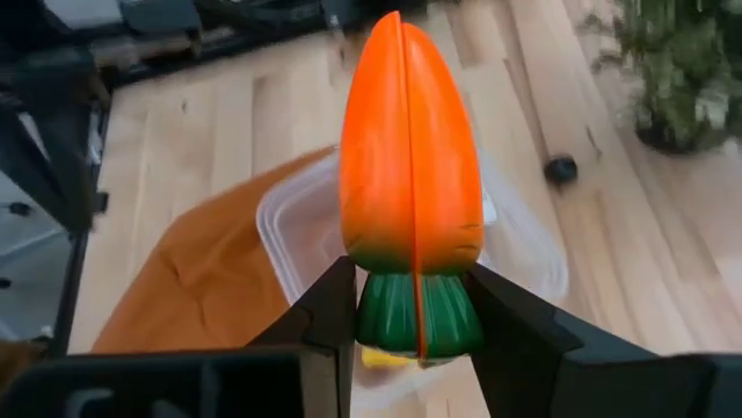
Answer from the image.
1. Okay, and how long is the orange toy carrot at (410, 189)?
78 millimeters
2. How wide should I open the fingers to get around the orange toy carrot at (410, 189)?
32 millimeters
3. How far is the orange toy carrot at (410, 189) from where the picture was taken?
83 millimeters
